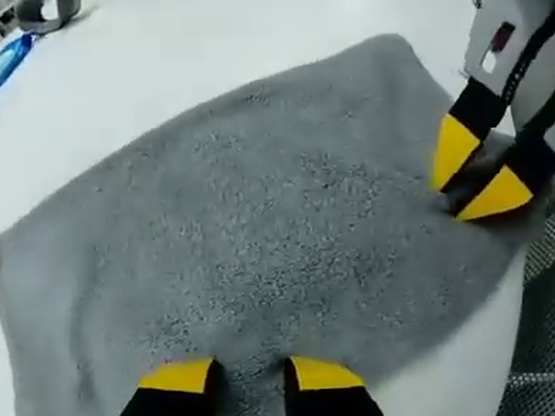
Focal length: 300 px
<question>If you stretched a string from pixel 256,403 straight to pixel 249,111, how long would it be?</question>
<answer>Around 0.161 meters</answer>
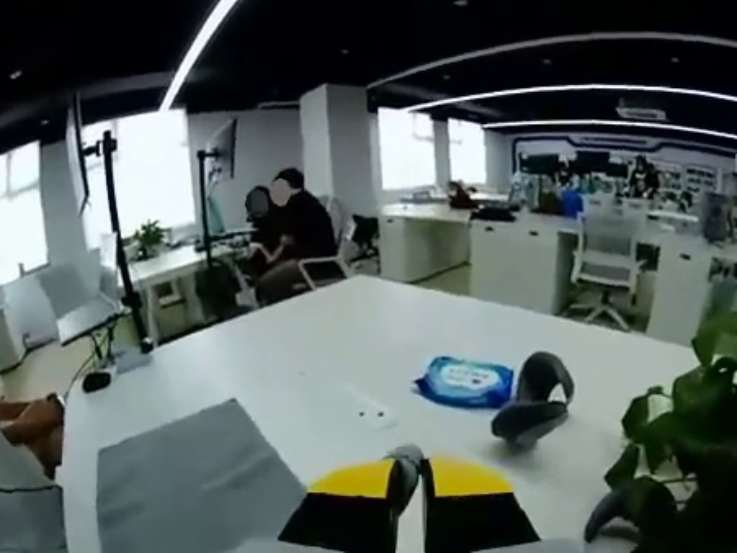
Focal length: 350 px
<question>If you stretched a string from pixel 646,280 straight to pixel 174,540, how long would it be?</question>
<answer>Around 2.900 meters</answer>
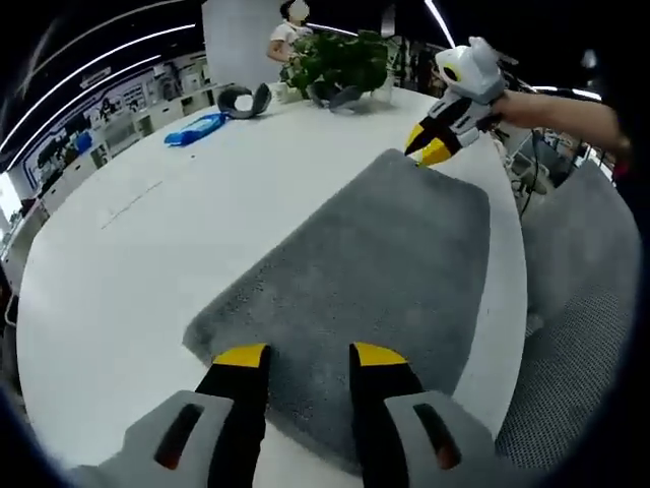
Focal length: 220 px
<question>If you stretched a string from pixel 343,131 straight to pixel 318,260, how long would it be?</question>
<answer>Around 0.354 meters</answer>
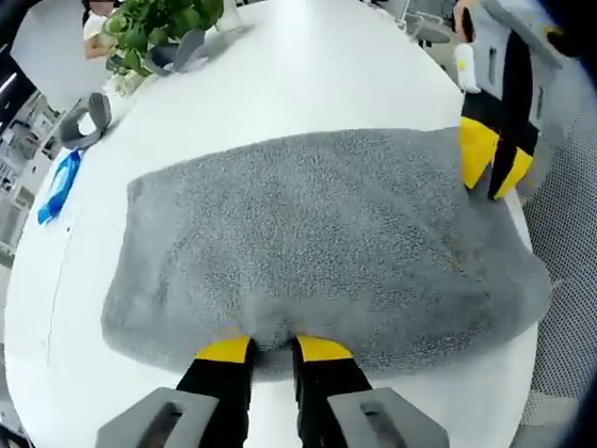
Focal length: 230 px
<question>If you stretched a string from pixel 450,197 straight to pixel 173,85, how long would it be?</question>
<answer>Around 0.496 meters</answer>
